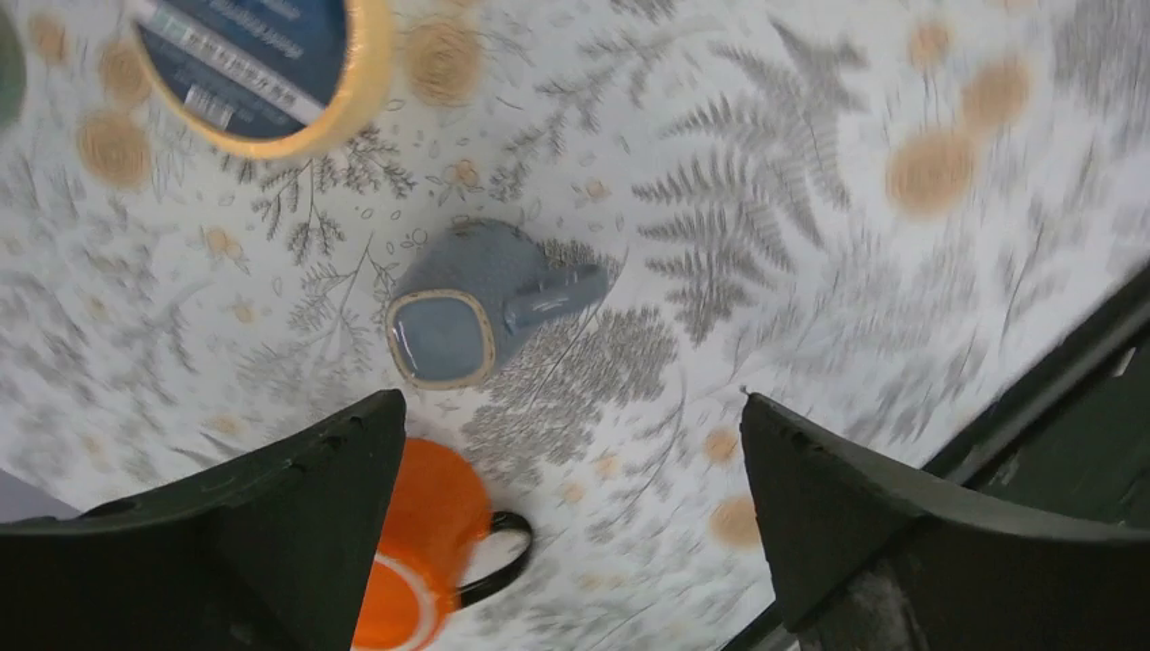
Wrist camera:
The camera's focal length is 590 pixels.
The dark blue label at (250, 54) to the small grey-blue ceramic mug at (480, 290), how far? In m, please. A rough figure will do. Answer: 0.14
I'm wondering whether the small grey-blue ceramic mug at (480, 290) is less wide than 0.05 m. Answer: no
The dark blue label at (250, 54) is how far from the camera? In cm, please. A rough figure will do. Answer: 24
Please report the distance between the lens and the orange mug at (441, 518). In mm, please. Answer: 306
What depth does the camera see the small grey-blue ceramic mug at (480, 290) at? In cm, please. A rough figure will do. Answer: 23
